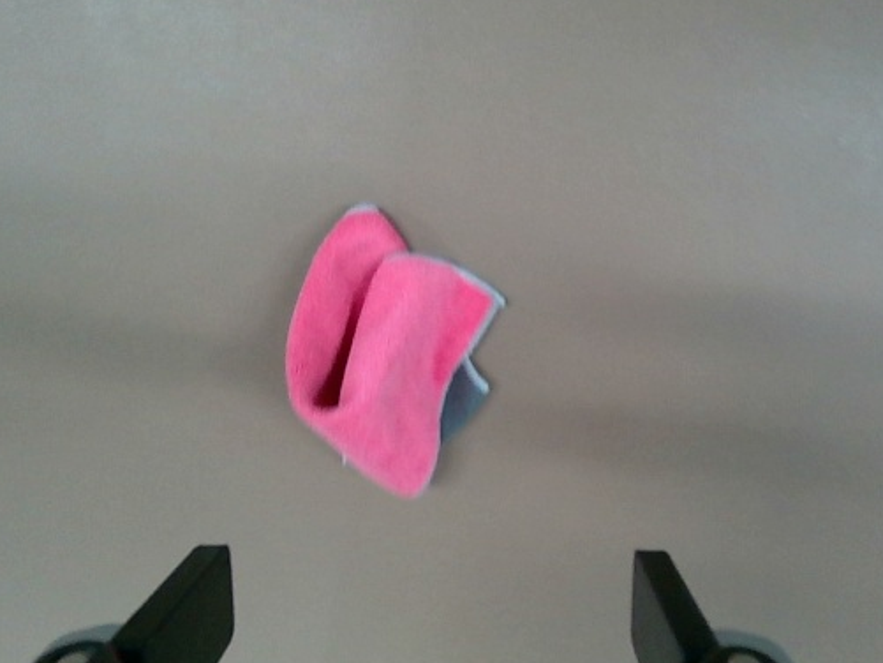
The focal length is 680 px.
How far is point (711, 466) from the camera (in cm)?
47.4
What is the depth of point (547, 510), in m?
0.485
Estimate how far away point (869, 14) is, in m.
0.404
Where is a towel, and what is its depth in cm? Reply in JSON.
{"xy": [392, 321], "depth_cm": 40.9}
